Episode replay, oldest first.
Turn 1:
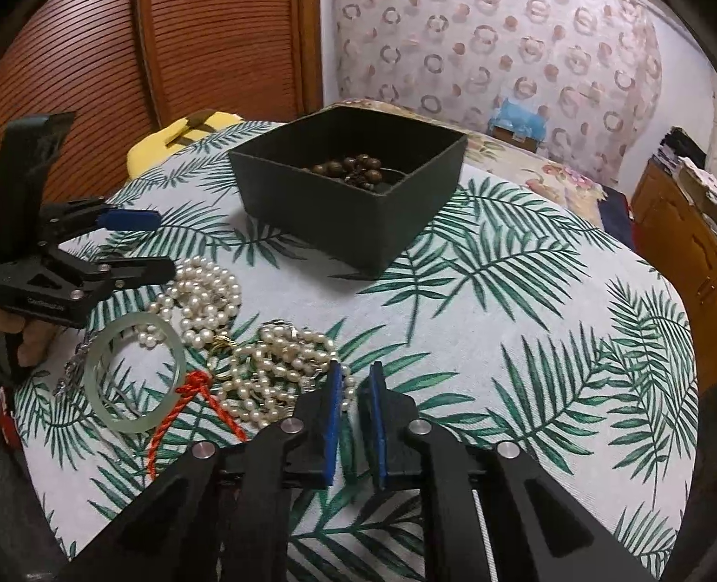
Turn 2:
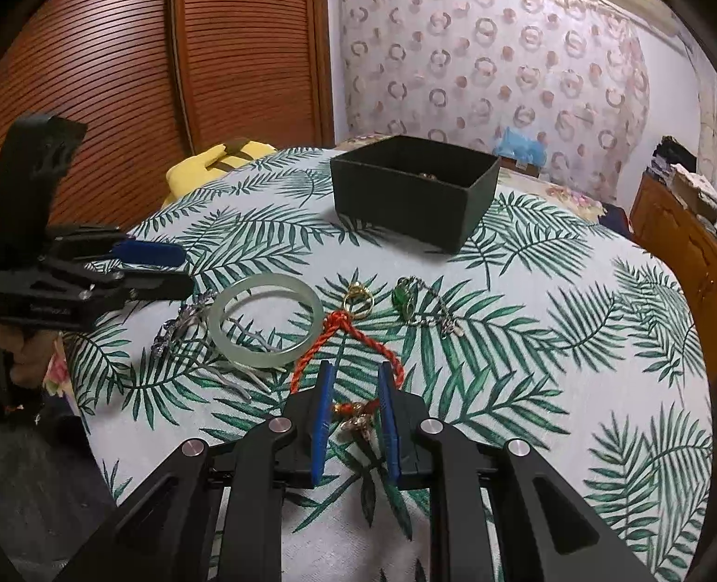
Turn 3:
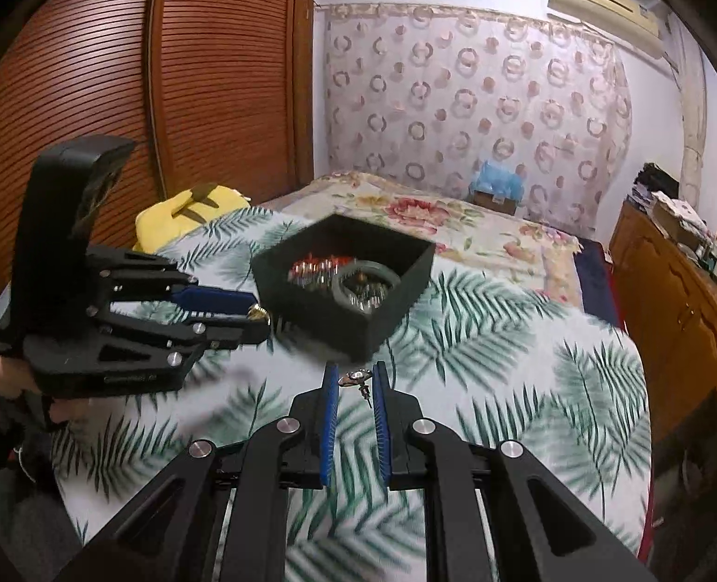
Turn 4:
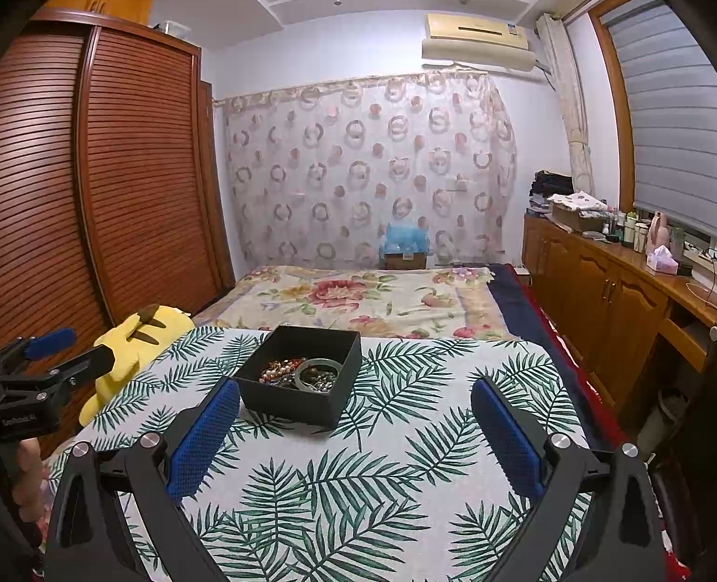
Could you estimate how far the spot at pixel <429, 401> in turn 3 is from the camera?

I'd say 0.199 metres.

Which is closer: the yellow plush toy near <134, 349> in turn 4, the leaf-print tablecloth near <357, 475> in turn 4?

The leaf-print tablecloth, I think.

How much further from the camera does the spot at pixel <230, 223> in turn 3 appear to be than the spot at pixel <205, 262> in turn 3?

It's 0.097 metres farther away.

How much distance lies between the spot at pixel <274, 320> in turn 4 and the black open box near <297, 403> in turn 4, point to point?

It's about 0.888 metres.

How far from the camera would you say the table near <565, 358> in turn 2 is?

About 0.143 metres from the camera.

